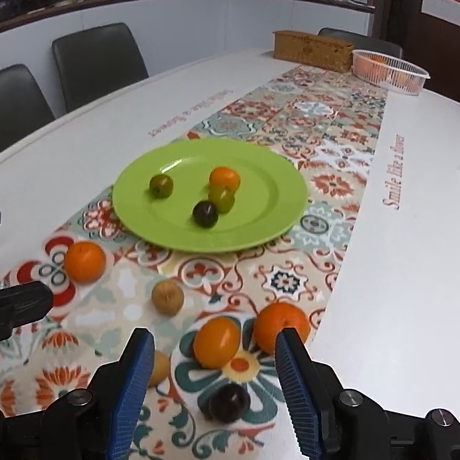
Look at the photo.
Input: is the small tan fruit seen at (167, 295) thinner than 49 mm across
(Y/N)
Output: Y.
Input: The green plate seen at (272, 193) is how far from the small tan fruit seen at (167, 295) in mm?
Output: 187 mm.
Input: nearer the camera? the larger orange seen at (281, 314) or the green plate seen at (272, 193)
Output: The larger orange.
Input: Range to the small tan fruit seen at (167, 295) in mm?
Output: 251 mm.
